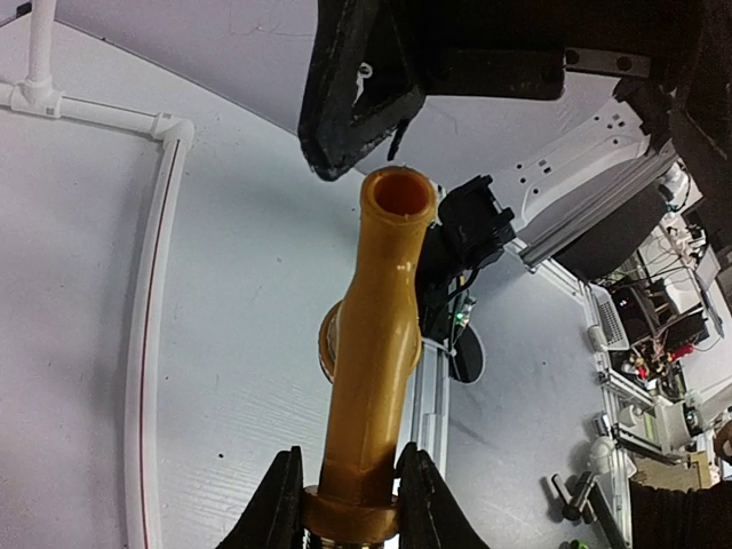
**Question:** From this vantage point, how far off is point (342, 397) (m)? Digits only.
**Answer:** 0.094

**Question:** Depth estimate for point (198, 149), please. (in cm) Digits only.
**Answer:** 44.0

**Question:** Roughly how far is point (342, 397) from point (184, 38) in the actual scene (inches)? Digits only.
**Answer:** 23.2

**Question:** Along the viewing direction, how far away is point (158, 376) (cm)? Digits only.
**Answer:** 28.8

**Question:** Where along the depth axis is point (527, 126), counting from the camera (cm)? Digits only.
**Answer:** 53.9

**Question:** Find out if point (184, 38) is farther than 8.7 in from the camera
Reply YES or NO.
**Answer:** YES

